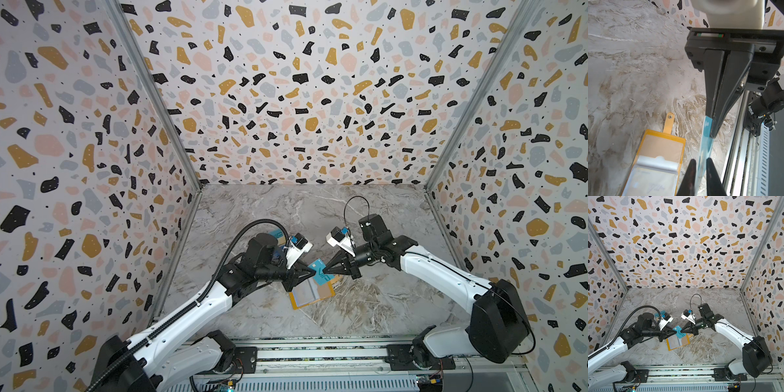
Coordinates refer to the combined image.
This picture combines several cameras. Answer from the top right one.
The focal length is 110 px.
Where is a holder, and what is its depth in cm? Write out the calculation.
Position in the image: (663, 146)
Endpoints: (637, 151), (681, 166)
Size in the image = sqrt((681 - 637)^2 + (166 - 151)^2) = 46 px
Actual size: about 10.5 cm
Depth = focal length * actual size / size in the image = 110 * 10.5 / 46 = 25.1 cm
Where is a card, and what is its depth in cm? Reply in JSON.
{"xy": [706, 135], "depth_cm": 10.4}
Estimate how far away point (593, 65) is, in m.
0.311
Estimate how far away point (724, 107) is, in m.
0.108
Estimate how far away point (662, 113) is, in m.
0.319
